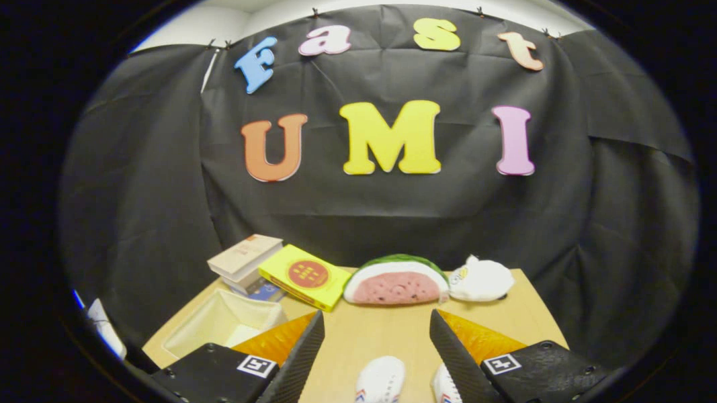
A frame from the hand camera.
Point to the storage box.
(214, 318)
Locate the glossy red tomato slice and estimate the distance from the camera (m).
I can't tell, because I don't see any glossy red tomato slice.
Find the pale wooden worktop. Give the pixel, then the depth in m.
(375, 334), 0.417 m
